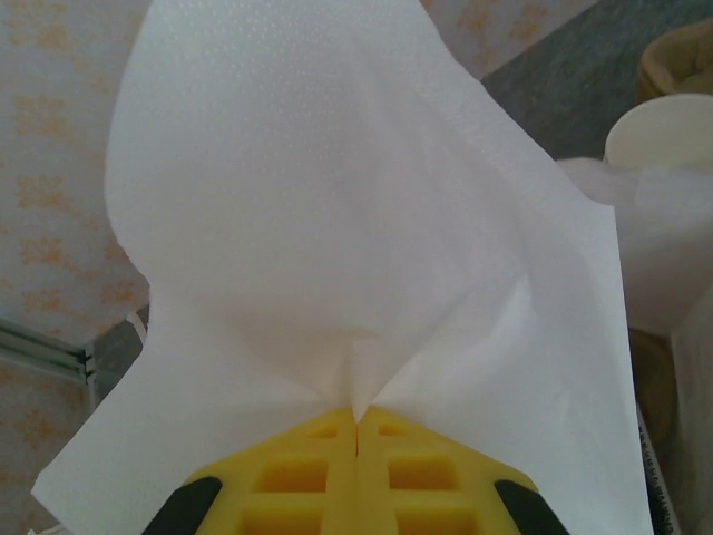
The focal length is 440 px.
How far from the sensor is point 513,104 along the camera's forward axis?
59.7 centimetres

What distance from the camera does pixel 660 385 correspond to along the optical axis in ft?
1.185

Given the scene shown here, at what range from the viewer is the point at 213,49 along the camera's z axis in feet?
0.412

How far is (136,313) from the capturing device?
687 millimetres

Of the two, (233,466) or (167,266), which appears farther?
(167,266)

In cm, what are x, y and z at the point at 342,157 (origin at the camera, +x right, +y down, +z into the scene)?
(-0.3, -3.4, 13.6)

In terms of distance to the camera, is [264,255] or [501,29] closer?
[264,255]

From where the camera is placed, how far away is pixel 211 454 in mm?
120

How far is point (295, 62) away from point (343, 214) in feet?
0.156

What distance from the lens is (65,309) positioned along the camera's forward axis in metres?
0.644

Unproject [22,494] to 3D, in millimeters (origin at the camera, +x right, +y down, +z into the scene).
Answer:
(-405, 278, 537)

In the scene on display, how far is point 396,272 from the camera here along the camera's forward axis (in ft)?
0.445

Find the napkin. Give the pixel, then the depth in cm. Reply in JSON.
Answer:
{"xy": [334, 201], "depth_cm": 13.5}

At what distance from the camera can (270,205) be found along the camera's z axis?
0.130 m

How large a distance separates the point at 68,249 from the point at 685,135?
67.6cm

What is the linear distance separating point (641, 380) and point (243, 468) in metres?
0.410

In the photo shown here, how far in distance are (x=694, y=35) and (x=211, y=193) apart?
536mm

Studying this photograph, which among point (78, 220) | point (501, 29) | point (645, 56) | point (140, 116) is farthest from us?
point (501, 29)
